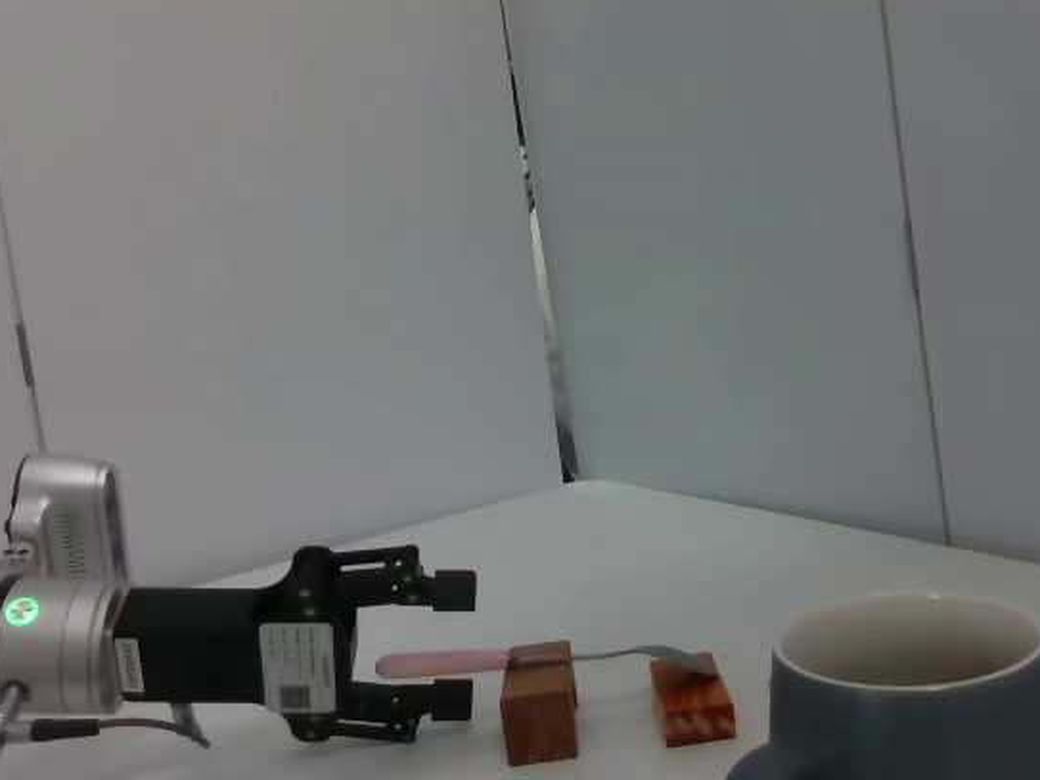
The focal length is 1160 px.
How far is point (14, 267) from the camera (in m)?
0.81
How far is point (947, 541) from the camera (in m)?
0.72
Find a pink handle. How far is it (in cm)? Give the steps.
Location: (466, 660)
Opposite edges: (376, 667), (506, 660)
Apparent size = sqrt((506 - 376)^2 + (667 - 660)^2) = 130 px
Physical size ≈ 6.3 cm
Distance = focal length * physical size / apparent size = 1160 * 6.3 / 130 = 56.2 cm
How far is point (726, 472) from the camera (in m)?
0.89
